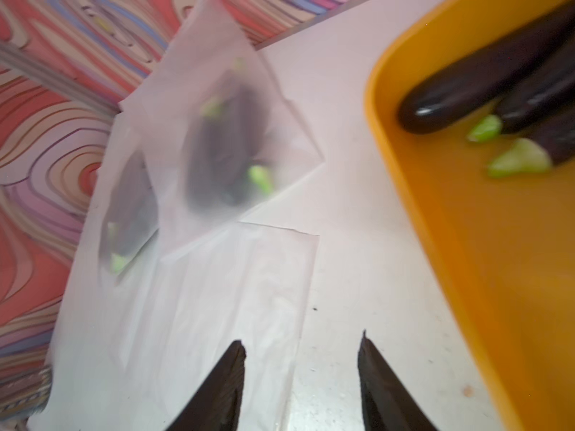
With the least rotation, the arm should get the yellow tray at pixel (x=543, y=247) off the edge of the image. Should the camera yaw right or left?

left

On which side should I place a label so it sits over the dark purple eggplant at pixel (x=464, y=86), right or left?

right

